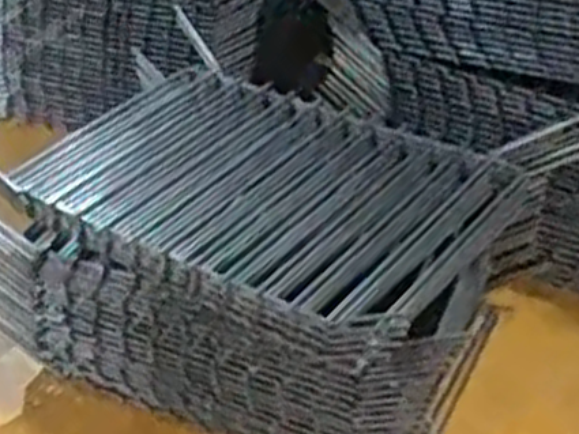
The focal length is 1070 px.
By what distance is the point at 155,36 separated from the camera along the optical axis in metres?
0.886

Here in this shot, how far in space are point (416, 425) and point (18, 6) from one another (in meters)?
0.561

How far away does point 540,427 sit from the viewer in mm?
666

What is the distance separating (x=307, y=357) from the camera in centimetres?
55.6

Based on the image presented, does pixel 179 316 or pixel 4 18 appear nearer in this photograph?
pixel 179 316

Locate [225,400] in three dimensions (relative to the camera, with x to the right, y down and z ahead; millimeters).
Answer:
(-37, 106, 618)

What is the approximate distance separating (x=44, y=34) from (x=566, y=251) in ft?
1.554

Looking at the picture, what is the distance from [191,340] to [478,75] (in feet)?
0.949

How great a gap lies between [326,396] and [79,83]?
0.461m

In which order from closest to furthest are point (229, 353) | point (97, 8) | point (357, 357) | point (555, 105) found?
point (357, 357) < point (229, 353) < point (555, 105) < point (97, 8)

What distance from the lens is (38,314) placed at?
64.3cm

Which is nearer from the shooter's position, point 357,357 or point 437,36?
point 357,357

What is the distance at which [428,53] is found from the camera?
2.491ft

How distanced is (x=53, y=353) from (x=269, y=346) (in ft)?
0.547

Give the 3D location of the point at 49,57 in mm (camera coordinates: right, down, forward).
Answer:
(-212, -141, 934)

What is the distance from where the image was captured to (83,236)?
0.600m

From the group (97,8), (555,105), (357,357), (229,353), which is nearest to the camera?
(357,357)

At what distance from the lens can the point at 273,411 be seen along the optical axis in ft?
1.984

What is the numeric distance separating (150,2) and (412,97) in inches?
9.62

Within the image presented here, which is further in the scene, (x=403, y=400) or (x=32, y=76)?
(x=32, y=76)

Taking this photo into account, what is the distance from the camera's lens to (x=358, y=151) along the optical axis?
27.90 inches

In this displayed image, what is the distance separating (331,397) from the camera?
1.874 feet

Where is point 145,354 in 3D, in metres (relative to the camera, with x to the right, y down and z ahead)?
(-0.085, 0.081, 0.627)
